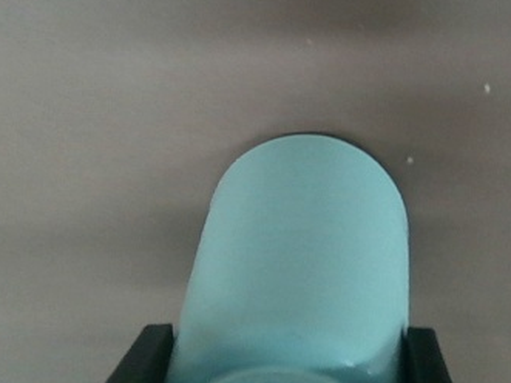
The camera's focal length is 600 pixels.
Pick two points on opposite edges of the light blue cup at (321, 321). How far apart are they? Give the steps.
Real span ≈ 5.7 cm
Opposite edges: (180, 317), (407, 325)
Span in pixels = √((407 - 180)² + (325 - 317)²) = 227 px
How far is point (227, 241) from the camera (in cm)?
16.3
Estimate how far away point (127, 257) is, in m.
0.217
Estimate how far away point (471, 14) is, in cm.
18.0
